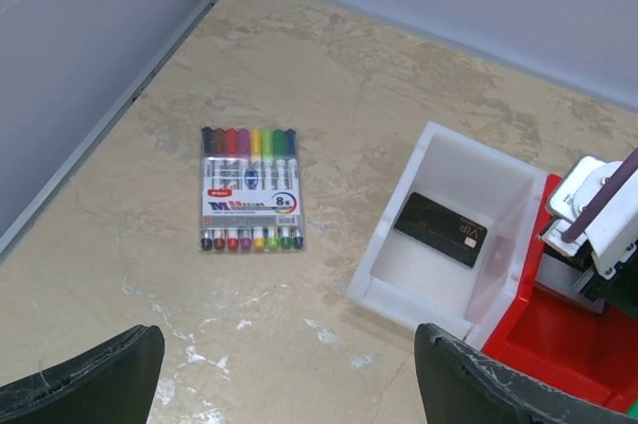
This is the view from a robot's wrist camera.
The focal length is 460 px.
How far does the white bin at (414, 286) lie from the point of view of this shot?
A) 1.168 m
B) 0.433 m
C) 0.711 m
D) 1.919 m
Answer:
B
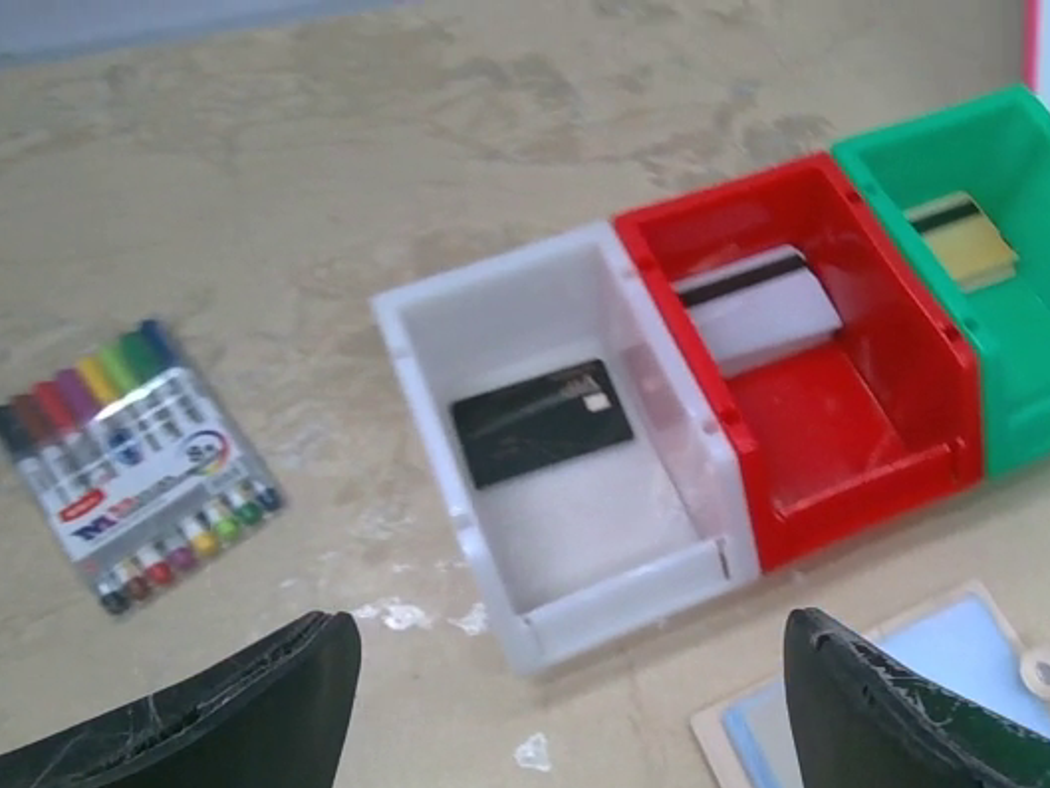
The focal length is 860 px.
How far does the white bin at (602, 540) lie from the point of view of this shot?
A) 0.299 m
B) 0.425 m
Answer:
B
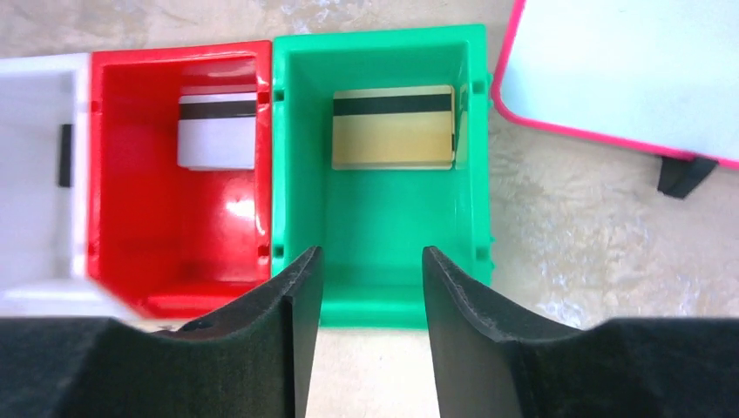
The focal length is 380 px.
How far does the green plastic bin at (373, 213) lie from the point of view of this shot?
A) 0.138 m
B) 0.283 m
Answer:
B
